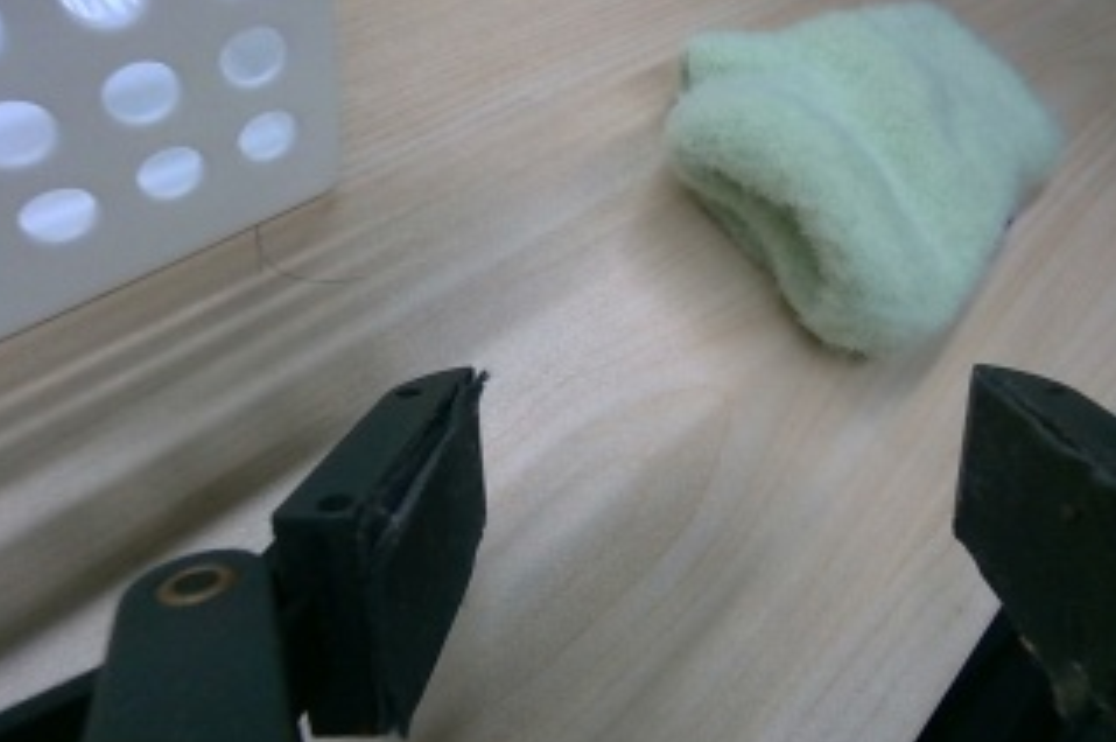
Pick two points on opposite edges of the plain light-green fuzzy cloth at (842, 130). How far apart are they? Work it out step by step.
Physical size ≈ 7.6 cm
Endpoints: (745, 33), (983, 271)
Size in the image = √((983 - 745)² + (271 - 33)²) = 337 px
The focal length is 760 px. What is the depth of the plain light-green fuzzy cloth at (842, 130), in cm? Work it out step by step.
Distance from the camera = focal length × physical size / size in the image = 760 × 7.6 / 337 = 17.1 cm
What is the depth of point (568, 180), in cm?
16.0
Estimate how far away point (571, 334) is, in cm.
14.2
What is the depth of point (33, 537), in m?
0.10
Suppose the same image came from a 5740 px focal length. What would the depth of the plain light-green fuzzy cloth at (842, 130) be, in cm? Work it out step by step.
Distance from the camera = focal length × physical size / size in the image = 5740 × 7.6 / 337 = 129.4 cm
